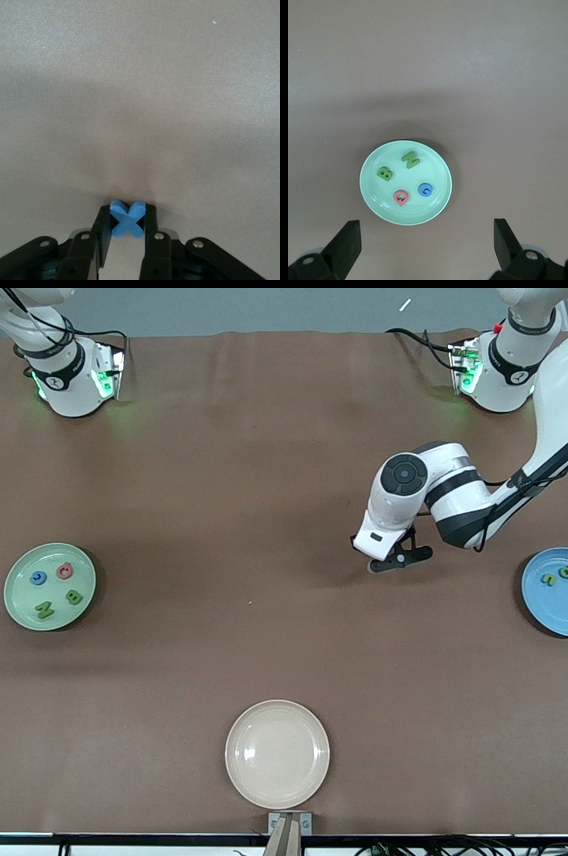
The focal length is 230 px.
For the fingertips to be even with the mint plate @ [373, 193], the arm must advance 0.331 meters.
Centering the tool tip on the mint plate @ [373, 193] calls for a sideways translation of 0.138 meters left.
